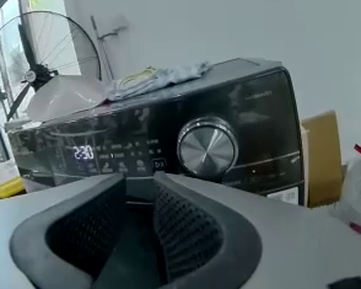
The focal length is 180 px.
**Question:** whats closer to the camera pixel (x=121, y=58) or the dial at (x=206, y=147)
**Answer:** The dial at (x=206, y=147)

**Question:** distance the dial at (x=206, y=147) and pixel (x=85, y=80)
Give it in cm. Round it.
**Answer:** Approx. 30 centimeters

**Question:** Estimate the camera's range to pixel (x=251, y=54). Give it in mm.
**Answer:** Approx. 809 millimeters

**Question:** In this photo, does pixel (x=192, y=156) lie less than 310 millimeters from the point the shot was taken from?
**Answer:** Yes

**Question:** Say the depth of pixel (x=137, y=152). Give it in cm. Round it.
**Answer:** Approx. 24 centimeters

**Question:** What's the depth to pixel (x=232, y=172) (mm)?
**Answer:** Approx. 232 millimeters

